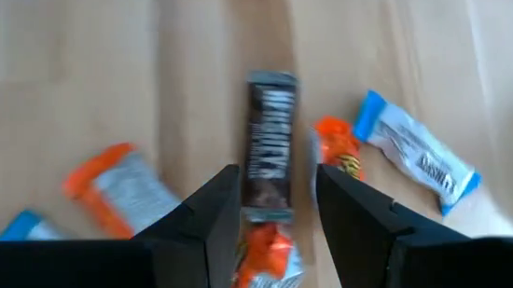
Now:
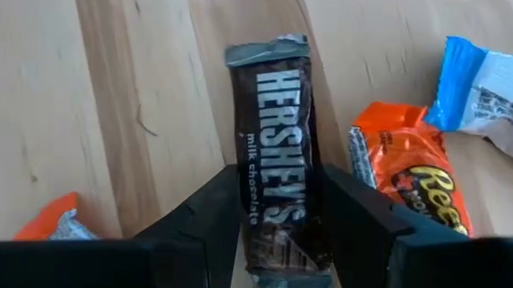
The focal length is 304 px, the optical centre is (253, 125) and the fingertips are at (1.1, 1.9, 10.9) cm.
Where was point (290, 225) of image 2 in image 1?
[274, 180]
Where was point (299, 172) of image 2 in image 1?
[284, 149]
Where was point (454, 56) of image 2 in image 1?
[370, 101]
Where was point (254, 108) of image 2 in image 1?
[260, 109]
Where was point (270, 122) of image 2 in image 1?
[271, 119]
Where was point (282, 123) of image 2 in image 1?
[276, 119]
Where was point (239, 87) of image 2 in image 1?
[252, 95]
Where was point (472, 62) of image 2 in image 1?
[379, 106]
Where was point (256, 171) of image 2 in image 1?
[257, 147]
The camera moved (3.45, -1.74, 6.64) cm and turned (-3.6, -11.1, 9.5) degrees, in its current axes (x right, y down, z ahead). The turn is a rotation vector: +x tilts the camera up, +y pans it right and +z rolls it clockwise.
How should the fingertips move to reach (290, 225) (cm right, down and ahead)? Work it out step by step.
Same point in image 1: (274, 180)
Lens distortion: small
With the camera's turn undone = (274, 180) rotated by (3.6, 11.1, -9.5) degrees = (342, 153)
Shift in y = 153 − 225 = -72 px
Pixels from centre = 153 − 125 = 28 px
Depth = (focal length × move down − pixels from centre × move ahead) ÷ shift = (304 × (-1.74) − 28 × 6.64) ÷ (-72) = (-528.96 − 185.92) ÷ (-72) = -714.88 ÷ (-72) = 9.9 cm
Right of the camera = (x − centre x) × depth ÷ focal length = (290 − 253) × 9.9 ÷ 304 = 1.2 cm
Down from the camera = (y − centre y) × depth ÷ focal length = (225 − 125) × 9.9 ÷ 304 = 3.3 cm
From the fingertips = (right, down, depth) − fingertips = (1.2, 3.3, 9.9) − (1.1, 1.9, 10.9) = (0.1, 1.4, -1.0) cm
If I closed now, would that point be between the fingertips? yes
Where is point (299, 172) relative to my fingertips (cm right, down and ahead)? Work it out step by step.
Same point in image 1: (284, 149)
Lens distortion: small
With the camera's turn undone = (284, 149) rotated by (3.6, 11.1, -9.5) degrees = (347, 120)
Shift in y = 120 − 172 = -52 px
Pixels from centre = 120 − 125 = -5 px
Depth = (focal length × move down − pixels from centre × move ahead) ÷ shift = (304 × (-1.74) − (-5) × 6.64) ÷ (-52) = (-528.96 − (-33.2)) ÷ (-52) = -495.76 ÷ (-52) = 9.5 cm
Right of the camera = (x − centre x) × depth ÷ focal length = (299 − 253) × 9.5 ÷ 304 = 1.4 cm
Down from the camera = (y − centre y) × depth ÷ focal length = (172 − 125) × 9.5 ÷ 304 = 1.5 cm
From the fingertips = (right, down, depth) − fingertips = (1.4, 1.5, 9.5) − (1.1, 1.9, 10.9) = (0.3, -0.4, -1.4) cm
If I closed now, would that point be between the fingertips? yes
